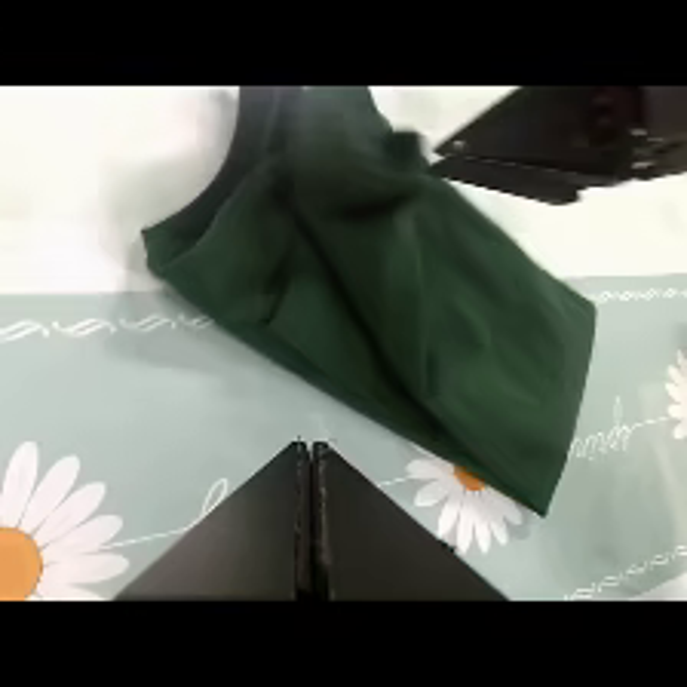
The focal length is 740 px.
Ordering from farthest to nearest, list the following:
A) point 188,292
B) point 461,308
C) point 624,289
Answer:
point 624,289 > point 461,308 > point 188,292

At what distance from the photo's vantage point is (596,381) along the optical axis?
2.005 feet

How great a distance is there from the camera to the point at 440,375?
499 mm

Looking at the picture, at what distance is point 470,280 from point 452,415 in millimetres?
107

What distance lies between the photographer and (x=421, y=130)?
550mm

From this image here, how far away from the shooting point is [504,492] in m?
0.525

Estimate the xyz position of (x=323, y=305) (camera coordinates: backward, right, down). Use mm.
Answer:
(-460, 2, -31)

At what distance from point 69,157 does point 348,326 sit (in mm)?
190

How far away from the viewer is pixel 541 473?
53.4cm

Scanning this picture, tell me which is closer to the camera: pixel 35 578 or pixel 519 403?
pixel 35 578

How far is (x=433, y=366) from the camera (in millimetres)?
499

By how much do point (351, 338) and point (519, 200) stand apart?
0.227m

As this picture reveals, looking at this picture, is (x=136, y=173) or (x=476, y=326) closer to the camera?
(x=136, y=173)

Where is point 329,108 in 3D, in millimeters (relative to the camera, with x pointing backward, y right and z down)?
(-483, 6, -162)

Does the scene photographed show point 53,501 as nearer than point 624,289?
Yes

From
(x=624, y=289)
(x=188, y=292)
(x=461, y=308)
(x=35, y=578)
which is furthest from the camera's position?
(x=624, y=289)

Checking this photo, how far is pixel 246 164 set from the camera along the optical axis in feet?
1.479

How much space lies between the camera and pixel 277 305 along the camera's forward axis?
1.465 ft

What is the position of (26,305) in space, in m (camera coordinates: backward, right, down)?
(-0.369, -0.147, -0.025)

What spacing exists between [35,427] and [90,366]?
0.042 metres

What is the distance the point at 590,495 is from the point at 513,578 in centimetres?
10.9

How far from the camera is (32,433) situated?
0.358 m

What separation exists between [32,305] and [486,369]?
31.0cm
